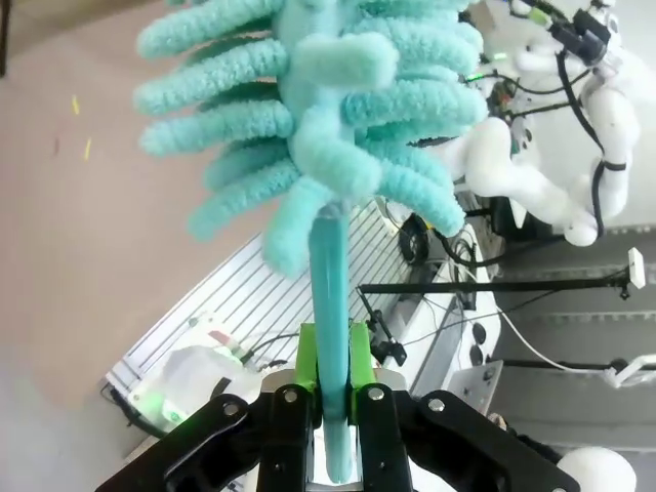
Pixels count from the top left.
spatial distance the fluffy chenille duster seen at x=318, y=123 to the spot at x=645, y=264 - 3.8 m
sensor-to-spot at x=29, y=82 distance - 0.3 m
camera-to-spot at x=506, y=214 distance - 2.4 m
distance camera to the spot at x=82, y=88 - 0.4 m
